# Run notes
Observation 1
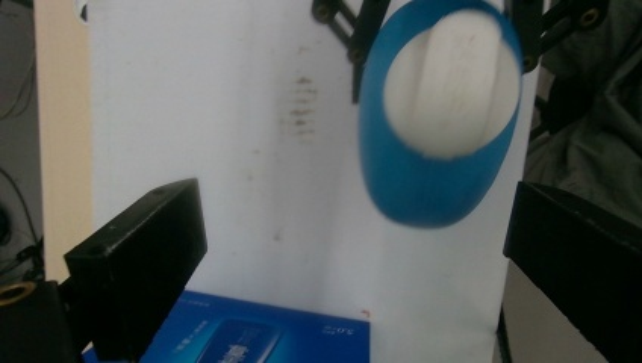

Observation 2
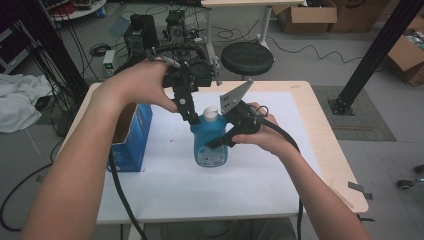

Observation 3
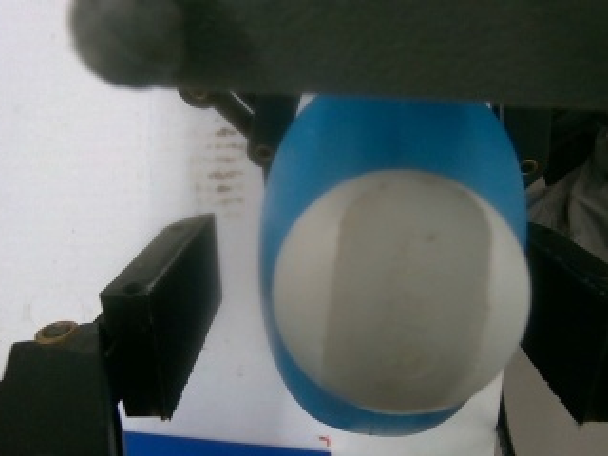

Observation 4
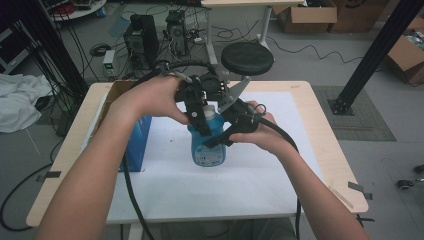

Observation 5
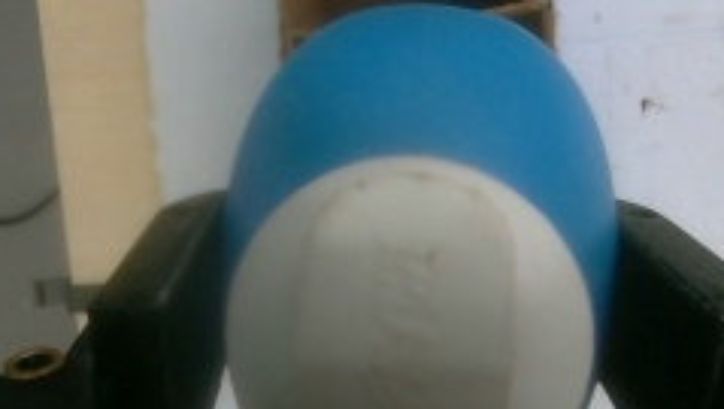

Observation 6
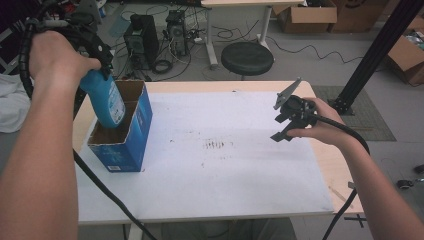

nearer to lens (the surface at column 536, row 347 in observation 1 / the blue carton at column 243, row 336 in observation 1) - The blue carton at column 243, row 336 in observation 1.
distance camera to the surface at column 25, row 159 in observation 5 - 107 cm.
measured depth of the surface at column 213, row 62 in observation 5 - 41 cm.
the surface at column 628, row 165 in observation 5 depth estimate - 40 cm.
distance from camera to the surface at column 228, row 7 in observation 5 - 41 cm.
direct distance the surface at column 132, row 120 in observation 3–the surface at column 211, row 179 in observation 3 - 8 cm.
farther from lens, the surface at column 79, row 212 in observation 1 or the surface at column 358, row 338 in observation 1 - The surface at column 79, row 212 in observation 1.
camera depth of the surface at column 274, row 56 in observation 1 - 36 cm.
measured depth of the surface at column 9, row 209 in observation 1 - 122 cm.
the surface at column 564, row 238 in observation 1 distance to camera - 8 cm.
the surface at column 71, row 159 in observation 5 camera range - 44 cm.
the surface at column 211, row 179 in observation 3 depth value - 34 cm.
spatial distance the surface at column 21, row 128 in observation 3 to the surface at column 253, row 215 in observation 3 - 21 cm.
